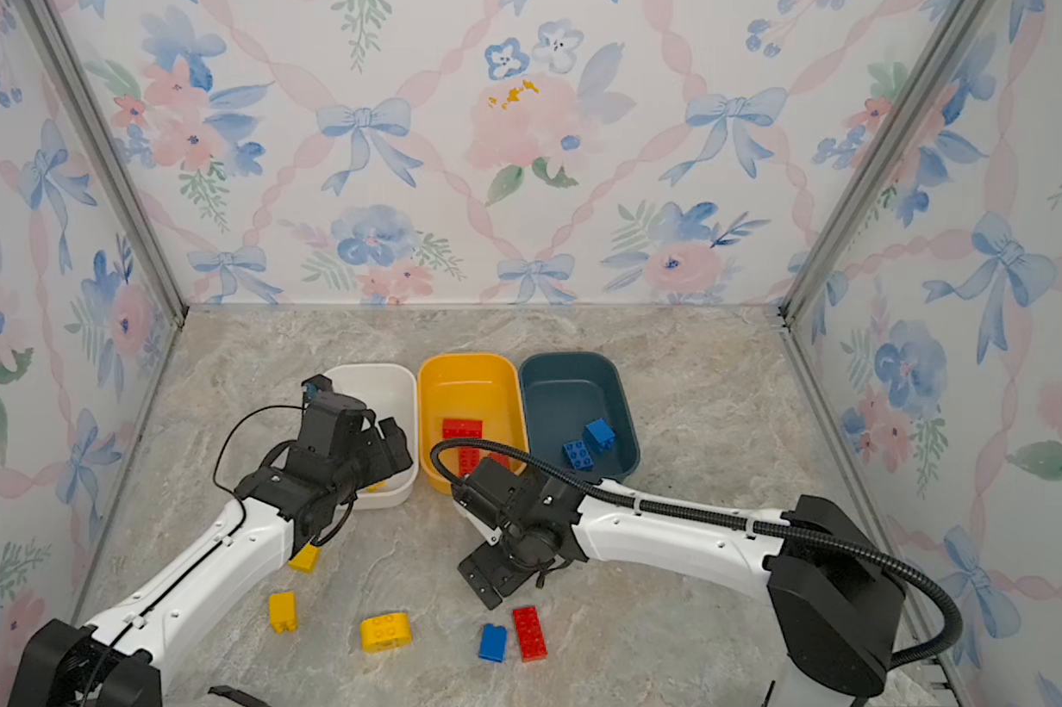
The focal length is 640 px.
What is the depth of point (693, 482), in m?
1.00
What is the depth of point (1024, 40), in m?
0.78
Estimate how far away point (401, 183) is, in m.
1.06
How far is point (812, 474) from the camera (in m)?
1.02
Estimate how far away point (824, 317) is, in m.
1.19
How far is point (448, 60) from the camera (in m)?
0.92
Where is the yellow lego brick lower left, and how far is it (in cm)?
(282, 608), 85.6 cm
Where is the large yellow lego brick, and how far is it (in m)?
(385, 632), 0.821 m
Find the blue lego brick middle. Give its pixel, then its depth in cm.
(601, 436), 101.9 cm
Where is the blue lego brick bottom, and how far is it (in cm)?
(492, 648), 83.6 cm
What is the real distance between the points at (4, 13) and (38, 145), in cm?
15.4
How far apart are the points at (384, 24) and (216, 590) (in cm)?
75.4
